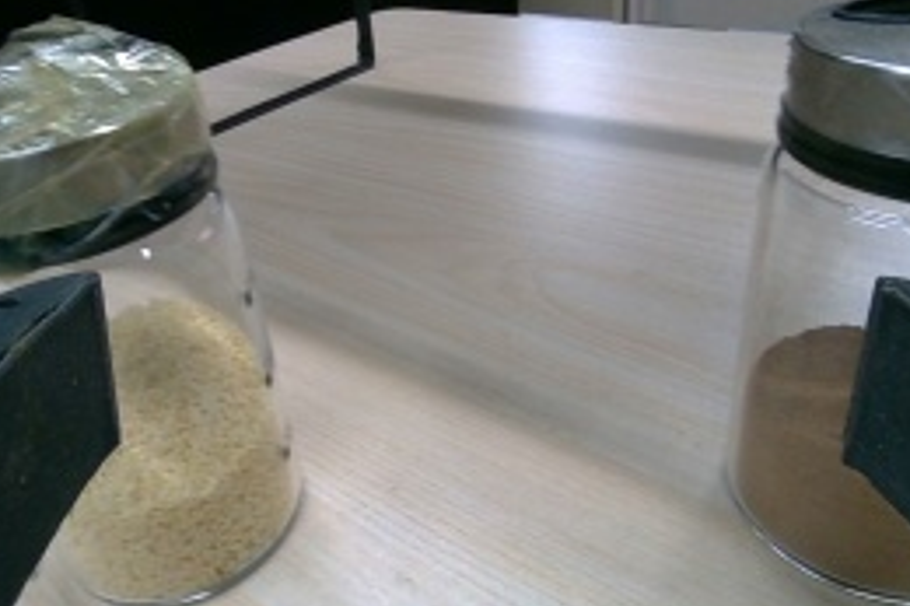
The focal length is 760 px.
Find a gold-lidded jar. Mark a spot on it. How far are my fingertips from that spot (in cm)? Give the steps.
Where the fingertips would meet: pixel (465, 290), depth ≈ 11.2 cm
Gold-lidded jar: pixel (57, 176), depth ≈ 12.2 cm
Forward = object depth − fingertip depth = 12.2 − 11.2 = 1.0 cm
Right of the fingertips ≈ -6.5 cm
Down from the fingertips ≈ -1.8 cm
Total distance = √(forward² + right² + down²) = √(1.0² + (-6.5)² + (-1.8)²) = 6.8 cm
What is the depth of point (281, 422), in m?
0.18
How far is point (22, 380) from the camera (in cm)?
7.2
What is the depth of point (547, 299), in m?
0.26
